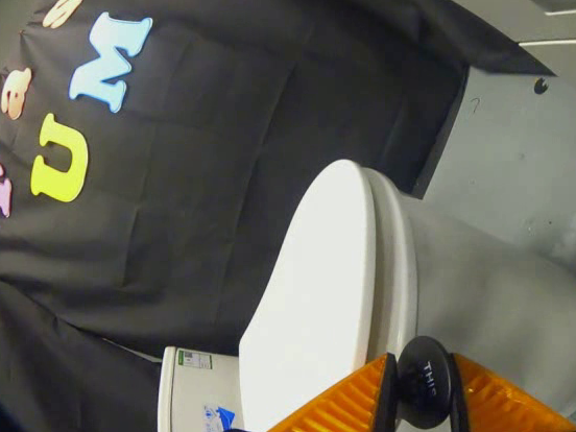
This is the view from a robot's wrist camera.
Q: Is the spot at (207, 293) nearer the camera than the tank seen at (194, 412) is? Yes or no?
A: No
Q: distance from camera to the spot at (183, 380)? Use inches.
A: 19.2 inches
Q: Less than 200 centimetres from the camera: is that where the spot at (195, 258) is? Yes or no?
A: Yes
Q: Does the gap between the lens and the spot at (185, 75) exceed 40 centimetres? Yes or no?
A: Yes
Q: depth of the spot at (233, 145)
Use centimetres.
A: 104.0 centimetres
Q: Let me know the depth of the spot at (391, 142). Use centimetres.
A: 101.7 centimetres
